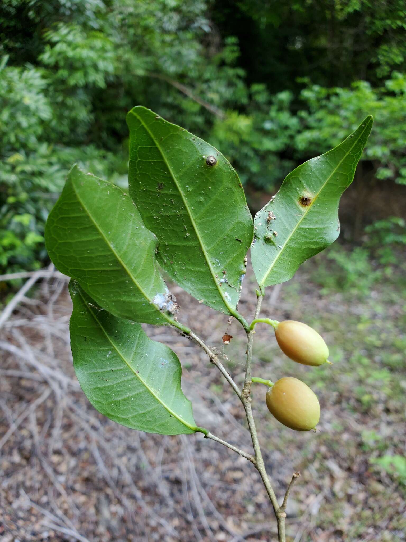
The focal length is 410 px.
<question>Quick one: depth of the oval yellow fruit @ [293, 404] in centimetres? A rough figure will do. Digits only.</question>
<answer>13</answer>
<question>So how far away from us is the yellow fruit @ [301, 343] in this picture in centimetres? A rough figure will do. Digits only.</question>
<answer>13</answer>
<question>Depth to the spot at pixel [158, 172], please. Use centimetres. A rough figure will do. Digits only.</question>
<answer>12</answer>
<question>The elongated green leaf @ [190, 207] from the oval yellow fruit @ [293, 404], distance in centimetres? A rough figure will do. Digits only.</question>
<answer>7</answer>
<question>Can you tell how far the elongated green leaf @ [190, 207] is from the camera in centimetres? A rough figure will do. Digits only.</question>
<answer>12</answer>
<question>Along the viewing direction, how far away is the spot at pixel [294, 389] in centimetres? A rough figure will do. Digits only.</question>
<answer>13</answer>
<question>Depth of the spot at pixel [165, 266] from the viewer in centimetres? A rough figure will do. Digits only.</question>
<answer>13</answer>
